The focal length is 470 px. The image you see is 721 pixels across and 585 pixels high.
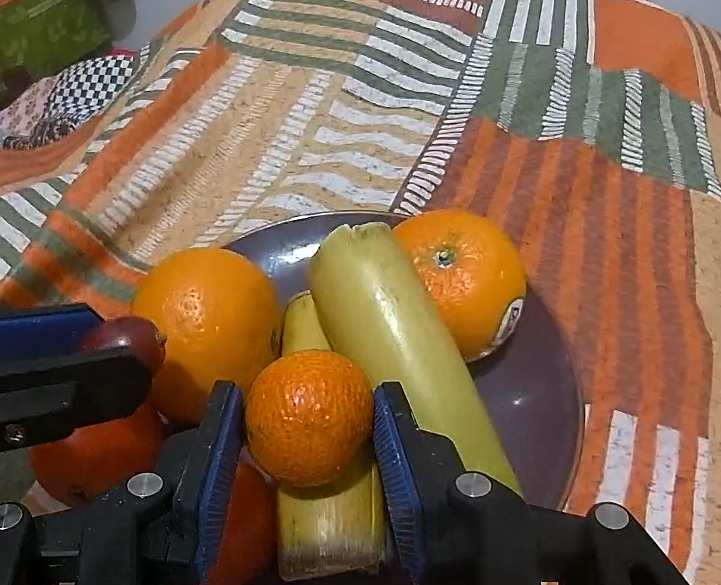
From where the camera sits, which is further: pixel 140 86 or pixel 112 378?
pixel 140 86

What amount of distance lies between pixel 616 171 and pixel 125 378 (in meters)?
0.300

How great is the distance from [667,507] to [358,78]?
32.2 cm

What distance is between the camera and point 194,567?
0.063 metres

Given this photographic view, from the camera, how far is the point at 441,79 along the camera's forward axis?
0.328 meters

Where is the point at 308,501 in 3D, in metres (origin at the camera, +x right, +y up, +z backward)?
(-0.014, -0.062, -0.128)

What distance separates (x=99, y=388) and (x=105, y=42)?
1656mm

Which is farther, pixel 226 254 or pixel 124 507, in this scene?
pixel 226 254

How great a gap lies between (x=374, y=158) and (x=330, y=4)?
0.577 ft

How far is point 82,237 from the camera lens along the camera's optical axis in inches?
8.91

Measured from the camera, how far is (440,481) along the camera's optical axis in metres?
0.083

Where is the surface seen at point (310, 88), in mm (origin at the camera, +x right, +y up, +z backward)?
(-33, 147, -314)

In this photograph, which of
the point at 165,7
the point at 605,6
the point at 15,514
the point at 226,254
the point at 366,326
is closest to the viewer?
the point at 15,514

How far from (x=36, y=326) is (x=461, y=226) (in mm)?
148

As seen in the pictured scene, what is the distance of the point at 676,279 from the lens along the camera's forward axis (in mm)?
222

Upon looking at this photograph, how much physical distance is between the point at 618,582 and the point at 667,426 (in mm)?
145

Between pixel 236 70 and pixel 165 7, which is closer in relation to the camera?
pixel 236 70

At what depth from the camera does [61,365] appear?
85 mm

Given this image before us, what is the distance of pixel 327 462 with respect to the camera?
0.354 feet

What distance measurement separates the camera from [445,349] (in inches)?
5.34

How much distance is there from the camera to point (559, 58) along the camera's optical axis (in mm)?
328

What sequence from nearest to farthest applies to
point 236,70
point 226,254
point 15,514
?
point 15,514, point 226,254, point 236,70

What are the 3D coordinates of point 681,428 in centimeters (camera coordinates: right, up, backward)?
(14.2, -5.9, -16.3)
